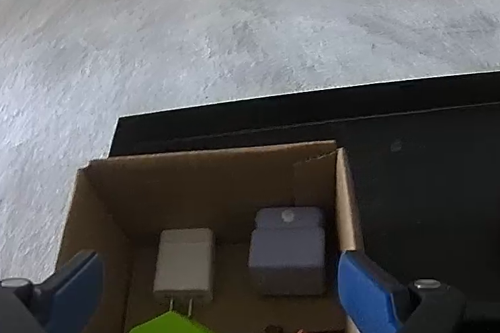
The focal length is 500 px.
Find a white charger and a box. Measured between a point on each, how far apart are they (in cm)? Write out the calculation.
White charger: pixel (185, 261), depth: about 31.1 cm
Box: pixel (102, 223), depth: about 30.3 cm
Difference across the image: about 5.7 cm
Depth difference = 31.1 - 30.3 = 0.8 cm
Total distance = sqrt(difference across the image^2 + depth difference^2) = sqrt(5.7^2 + 0.8^2) = 5.8 cm
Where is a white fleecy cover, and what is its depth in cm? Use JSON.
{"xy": [107, 68], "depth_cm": 53.6}
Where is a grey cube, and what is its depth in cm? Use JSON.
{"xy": [289, 251], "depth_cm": 27.7}
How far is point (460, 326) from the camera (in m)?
0.082
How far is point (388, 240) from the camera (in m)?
0.319
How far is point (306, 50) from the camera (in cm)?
47.8
